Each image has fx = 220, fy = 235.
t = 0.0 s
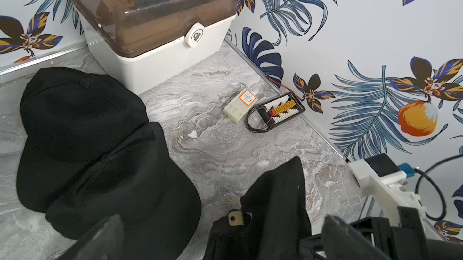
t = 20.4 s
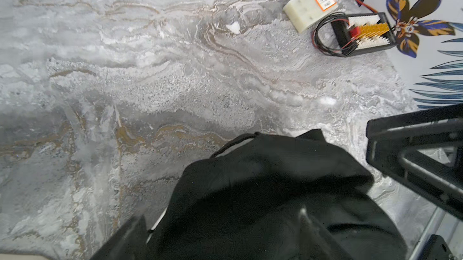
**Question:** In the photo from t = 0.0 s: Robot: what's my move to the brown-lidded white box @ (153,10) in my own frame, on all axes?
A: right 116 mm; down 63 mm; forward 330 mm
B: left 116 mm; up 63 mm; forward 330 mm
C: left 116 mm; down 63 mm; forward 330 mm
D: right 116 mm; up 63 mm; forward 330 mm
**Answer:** B

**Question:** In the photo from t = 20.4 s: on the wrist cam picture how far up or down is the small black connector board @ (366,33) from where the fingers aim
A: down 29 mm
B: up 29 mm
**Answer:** B

